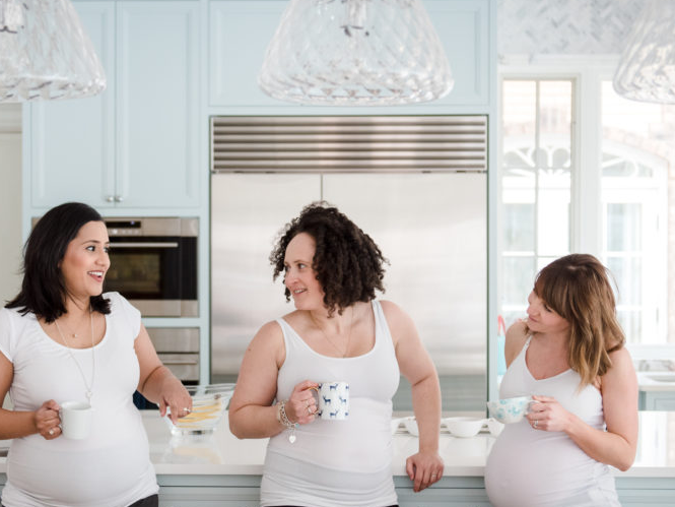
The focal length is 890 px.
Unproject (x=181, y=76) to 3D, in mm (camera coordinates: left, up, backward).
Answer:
(675, 761, -3870)

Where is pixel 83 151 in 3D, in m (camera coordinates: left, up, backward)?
(1.10, 0.44, -3.88)

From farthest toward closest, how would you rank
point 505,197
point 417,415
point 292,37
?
point 505,197
point 417,415
point 292,37

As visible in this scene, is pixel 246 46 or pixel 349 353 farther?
pixel 246 46

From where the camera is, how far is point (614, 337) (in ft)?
6.25

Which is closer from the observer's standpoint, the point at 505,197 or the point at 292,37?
the point at 292,37

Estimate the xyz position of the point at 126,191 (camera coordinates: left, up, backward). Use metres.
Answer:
(0.92, 0.27, -3.87)

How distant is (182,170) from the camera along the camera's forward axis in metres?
3.87

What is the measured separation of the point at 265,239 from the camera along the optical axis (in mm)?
3841

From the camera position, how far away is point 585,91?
455 centimetres

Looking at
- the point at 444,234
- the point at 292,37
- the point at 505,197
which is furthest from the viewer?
the point at 505,197

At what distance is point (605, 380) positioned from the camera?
1.89 m

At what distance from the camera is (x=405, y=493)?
2125mm

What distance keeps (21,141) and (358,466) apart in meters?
3.17

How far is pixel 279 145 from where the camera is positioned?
152 inches

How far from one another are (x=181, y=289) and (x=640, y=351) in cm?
236

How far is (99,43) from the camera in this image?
3857 millimetres

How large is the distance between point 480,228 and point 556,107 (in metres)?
1.12

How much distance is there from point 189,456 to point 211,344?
1.65 m

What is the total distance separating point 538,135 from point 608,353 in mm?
2843

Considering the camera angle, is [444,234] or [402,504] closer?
[402,504]

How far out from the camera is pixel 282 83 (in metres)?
1.80

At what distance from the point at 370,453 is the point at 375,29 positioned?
2.81 ft
